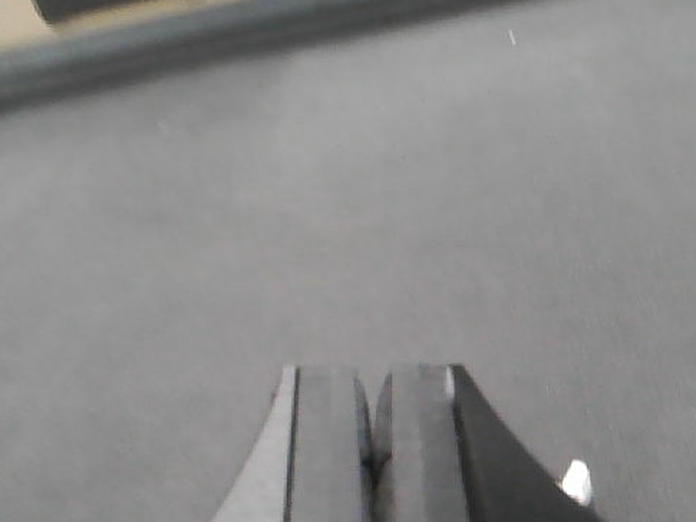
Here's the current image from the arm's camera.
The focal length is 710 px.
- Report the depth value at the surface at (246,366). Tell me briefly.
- The estimated depth of the surface at (246,366) from the camera is 47.6 centimetres.
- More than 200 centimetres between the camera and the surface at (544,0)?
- No.
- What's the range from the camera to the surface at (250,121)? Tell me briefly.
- The distance from the camera to the surface at (250,121) is 76.9 centimetres.
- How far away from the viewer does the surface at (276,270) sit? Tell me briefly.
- From the viewpoint of this photo, the surface at (276,270) is 55.0 centimetres away.
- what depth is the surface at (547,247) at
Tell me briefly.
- The range from the camera to the surface at (547,247) is 48.1 centimetres.
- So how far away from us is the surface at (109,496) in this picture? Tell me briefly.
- The z-distance from the camera to the surface at (109,496) is 42.5 centimetres.
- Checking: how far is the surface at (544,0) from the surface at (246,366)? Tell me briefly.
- The distance from the surface at (544,0) to the surface at (246,366) is 57.0 centimetres.
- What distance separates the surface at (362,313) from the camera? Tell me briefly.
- Looking through the camera, the surface at (362,313) is about 48.4 centimetres away.
